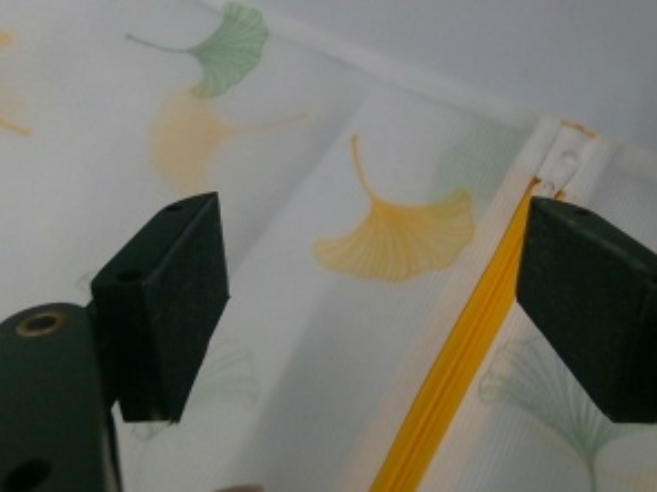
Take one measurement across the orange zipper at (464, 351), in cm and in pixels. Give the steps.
Actual size ≈ 1.1 cm
Opposite edges: (445, 341), (481, 360)
Size in pixels = sqrt((481 - 445)^2 + (360 - 341)^2) = 41 px
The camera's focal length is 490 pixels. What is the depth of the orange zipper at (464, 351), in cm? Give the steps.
Depth = focal length * actual size / size in pixels = 490 * 1.1 / 41 = 13.1 cm
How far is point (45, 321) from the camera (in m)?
0.072
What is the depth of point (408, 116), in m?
0.186
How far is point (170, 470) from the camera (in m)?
0.129
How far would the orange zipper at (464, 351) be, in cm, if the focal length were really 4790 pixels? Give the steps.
Depth = focal length * actual size / size in pixels = 4790 * 1.1 / 41 = 128.5 cm
